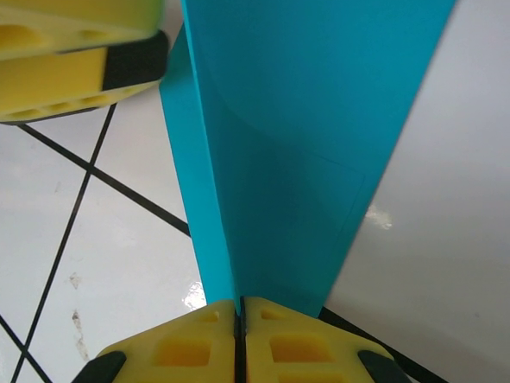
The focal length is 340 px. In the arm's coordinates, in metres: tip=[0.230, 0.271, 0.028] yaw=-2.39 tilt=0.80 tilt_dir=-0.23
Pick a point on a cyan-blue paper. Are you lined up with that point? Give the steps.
Cyan-blue paper: at (288, 97)
Where the gripper would land if lowered vertically: (269, 307)
Offset right in the image ≈ 0.012 m
Offset up in the image ≈ 0.065 m
Image right, in the arm's axes = (cos(yaw), sin(yaw)) = (cos(-2.39), sin(-2.39)) = (-0.731, -0.683)
Image up, in the arm's axes = (-sin(yaw), cos(yaw)) = (0.683, -0.731)
Move = offset right * image right + offset up * image up = 0.012 * (-0.731, -0.683) + 0.065 * (0.683, -0.731) = (0.036, -0.056) m
Target = tip + move = (0.230, 0.271) + (0.036, -0.056) = (0.266, 0.215) m
Distance to move = sqrt(0.036^2 + (-0.056)^2) = 0.067 m
Lined up (within 0.02 m)? 0.067 >= 0.02, so no
